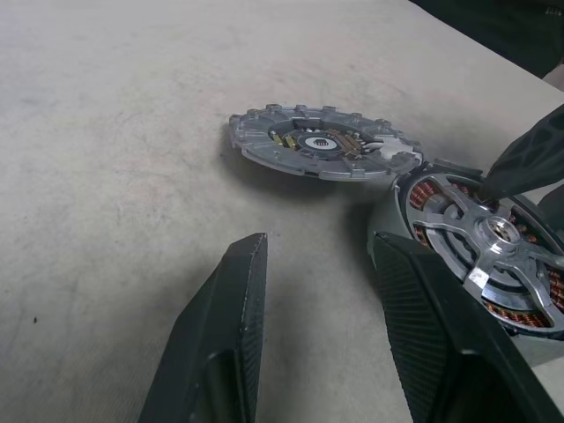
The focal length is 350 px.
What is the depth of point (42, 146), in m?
0.142
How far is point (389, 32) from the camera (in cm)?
38.6
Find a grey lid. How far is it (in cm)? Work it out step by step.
Location: (326, 143)
Edge pixels: (231, 137), (419, 148)
Size in the image = √((419 - 231)² + (148 - 137)²) = 188 px
Actual size ≈ 8.7 cm
Depth = focal length · actual size / size in the image = 350 · 8.7 / 188 = 16.2 cm
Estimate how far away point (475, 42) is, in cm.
47.4
